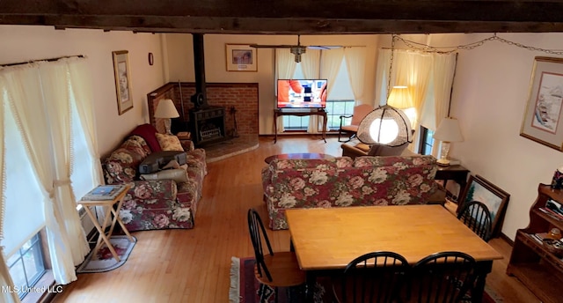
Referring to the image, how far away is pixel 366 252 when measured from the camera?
259cm

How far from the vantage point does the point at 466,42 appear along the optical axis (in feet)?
16.2

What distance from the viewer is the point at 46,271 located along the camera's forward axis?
3.37m

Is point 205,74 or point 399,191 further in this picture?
point 205,74

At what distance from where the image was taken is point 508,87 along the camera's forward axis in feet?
13.7

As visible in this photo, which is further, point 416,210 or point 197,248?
point 197,248

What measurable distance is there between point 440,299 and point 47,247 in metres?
3.27

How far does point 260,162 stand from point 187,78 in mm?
2752

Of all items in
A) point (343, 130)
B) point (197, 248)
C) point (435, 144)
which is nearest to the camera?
point (197, 248)

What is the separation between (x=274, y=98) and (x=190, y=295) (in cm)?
572

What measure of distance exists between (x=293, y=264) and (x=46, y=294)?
2.10 m

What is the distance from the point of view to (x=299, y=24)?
279 cm

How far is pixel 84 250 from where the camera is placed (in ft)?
12.1

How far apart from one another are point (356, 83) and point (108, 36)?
17.6 ft

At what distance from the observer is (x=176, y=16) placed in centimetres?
170

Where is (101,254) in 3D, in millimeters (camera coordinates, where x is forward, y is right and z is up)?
(3854, -1864, -1062)

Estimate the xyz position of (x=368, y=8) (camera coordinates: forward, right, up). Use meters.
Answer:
(1.74, 0.41, 0.67)

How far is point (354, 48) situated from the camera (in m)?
8.17

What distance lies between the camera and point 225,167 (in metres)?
6.55

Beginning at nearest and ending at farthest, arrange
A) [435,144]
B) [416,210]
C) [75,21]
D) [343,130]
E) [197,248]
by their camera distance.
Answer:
[75,21], [416,210], [197,248], [435,144], [343,130]

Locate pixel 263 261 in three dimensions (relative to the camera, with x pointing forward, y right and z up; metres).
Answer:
(2.74, -0.13, -0.81)

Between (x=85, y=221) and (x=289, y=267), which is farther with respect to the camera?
(x=85, y=221)

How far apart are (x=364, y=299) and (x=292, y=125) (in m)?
6.53
